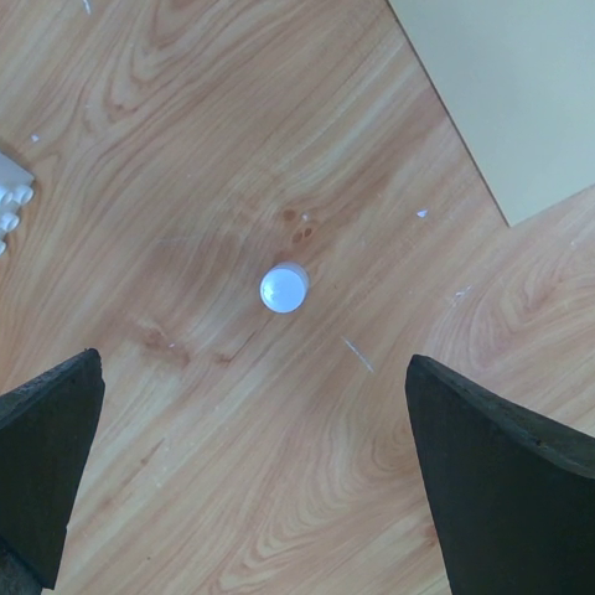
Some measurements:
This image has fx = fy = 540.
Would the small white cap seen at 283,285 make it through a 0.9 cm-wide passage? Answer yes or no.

no

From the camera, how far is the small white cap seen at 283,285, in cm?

23.2

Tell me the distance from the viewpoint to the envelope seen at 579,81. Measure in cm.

21.1

